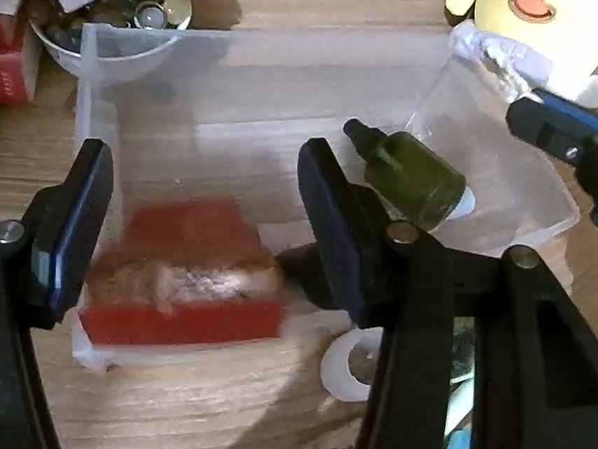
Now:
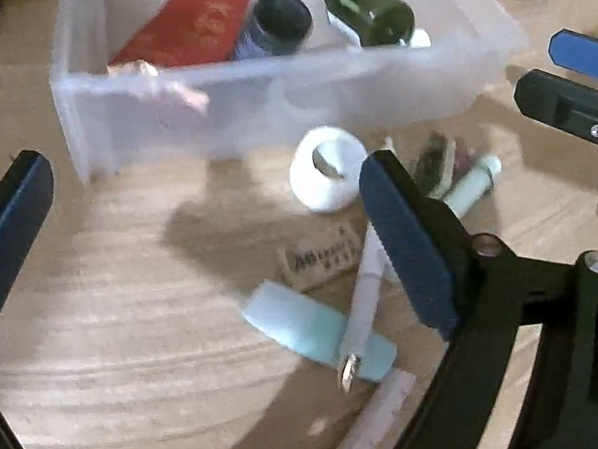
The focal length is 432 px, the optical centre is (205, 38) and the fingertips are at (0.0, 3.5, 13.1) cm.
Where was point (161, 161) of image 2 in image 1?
[184, 356]
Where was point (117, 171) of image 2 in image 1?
[135, 361]
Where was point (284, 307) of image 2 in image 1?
out of view
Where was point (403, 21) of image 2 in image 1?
[454, 197]
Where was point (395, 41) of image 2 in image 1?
[439, 212]
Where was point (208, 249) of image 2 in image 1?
[230, 443]
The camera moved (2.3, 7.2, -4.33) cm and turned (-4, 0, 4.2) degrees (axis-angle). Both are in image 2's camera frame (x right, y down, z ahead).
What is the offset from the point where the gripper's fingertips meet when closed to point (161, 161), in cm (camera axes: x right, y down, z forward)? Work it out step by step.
In image 1: (184, 356)
Lens distortion: too large to triangulate
Estimated depth ≈ 21.0 cm
Right of the camera ≈ -2.2 cm
Down from the camera ≈ 6.2 cm
From the fingertips = (right, down, depth) - fingertips = (-2.2, 6.2, 21.0) - (0.0, 3.5, 13.1) = (-2.2, 2.7, 7.9) cm
Is that point where the fingertips would close? no
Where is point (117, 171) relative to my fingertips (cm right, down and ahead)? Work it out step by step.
In image 1: (135, 361)
Lens distortion: too large to triangulate
Estimated depth ≈ 21.0 cm
Right of the camera ≈ -4.5 cm
Down from the camera ≈ 6.8 cm
From the fingertips = (right, down, depth) - fingertips = (-4.5, 6.8, 21.0) - (0.0, 3.5, 13.1) = (-4.5, 3.3, 7.9) cm
Is that point where the fingertips would close? no
